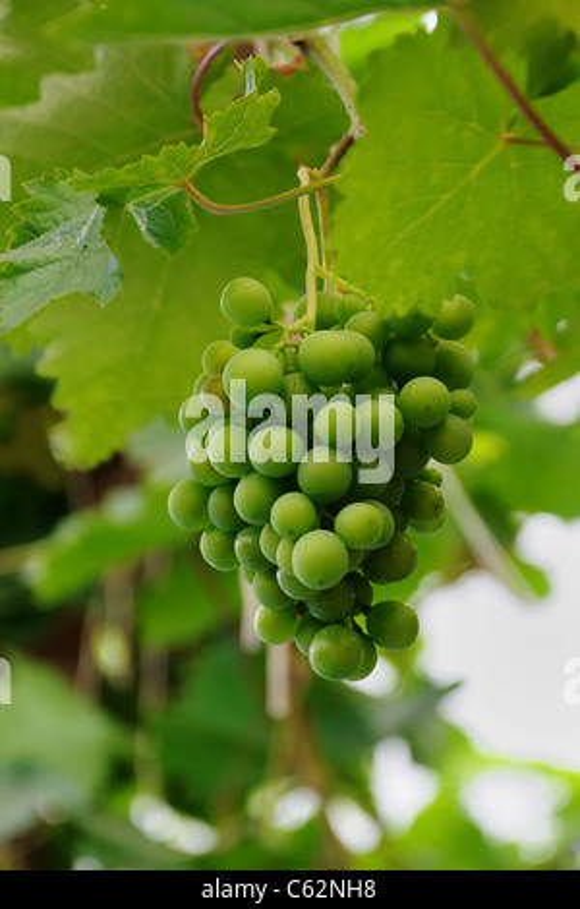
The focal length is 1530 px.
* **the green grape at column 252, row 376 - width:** 0.016 meters
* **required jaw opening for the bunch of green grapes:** 0.080 meters
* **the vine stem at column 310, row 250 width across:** 0.004 meters
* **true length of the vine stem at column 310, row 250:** 0.048 meters
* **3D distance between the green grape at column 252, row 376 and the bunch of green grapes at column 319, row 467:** 0.032 meters
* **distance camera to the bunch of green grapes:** 0.421 meters
